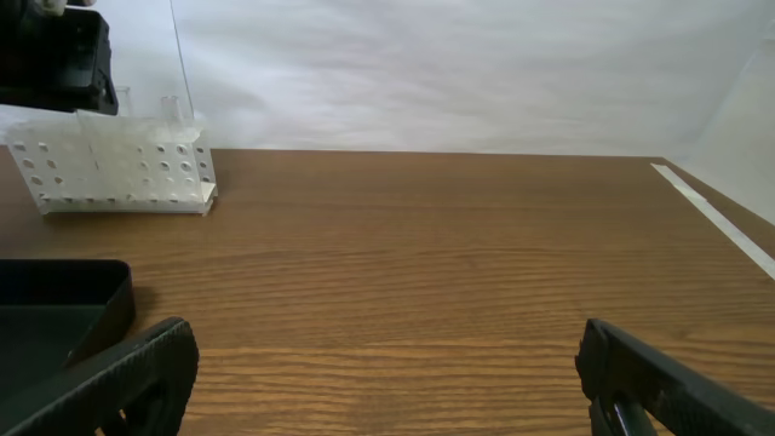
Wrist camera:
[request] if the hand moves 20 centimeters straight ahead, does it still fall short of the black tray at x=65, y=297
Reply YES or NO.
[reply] NO.
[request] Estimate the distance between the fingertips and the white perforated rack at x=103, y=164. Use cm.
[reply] Around 44.0 centimeters.
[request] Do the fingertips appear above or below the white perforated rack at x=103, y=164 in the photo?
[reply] Below.
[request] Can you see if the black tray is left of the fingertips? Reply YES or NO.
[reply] YES.
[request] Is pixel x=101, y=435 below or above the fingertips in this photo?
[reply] Below.
